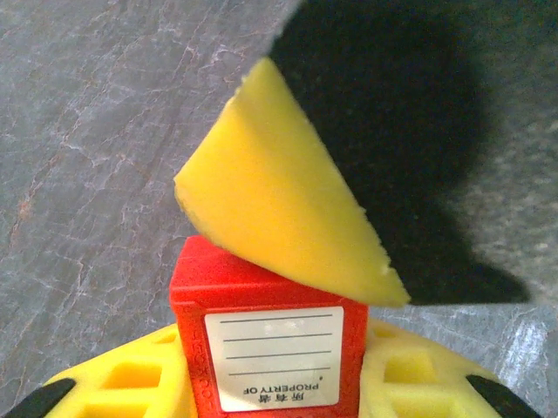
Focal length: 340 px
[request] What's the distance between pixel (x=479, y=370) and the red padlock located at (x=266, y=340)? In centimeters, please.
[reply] About 4.1 cm
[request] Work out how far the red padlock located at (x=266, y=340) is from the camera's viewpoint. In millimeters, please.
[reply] About 67 mm
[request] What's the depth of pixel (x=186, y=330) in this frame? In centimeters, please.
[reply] About 6.6 cm
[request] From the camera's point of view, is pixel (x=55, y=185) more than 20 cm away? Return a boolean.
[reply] True
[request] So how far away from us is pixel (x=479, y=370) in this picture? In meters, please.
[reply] About 0.064 m
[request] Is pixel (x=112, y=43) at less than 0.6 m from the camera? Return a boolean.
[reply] True
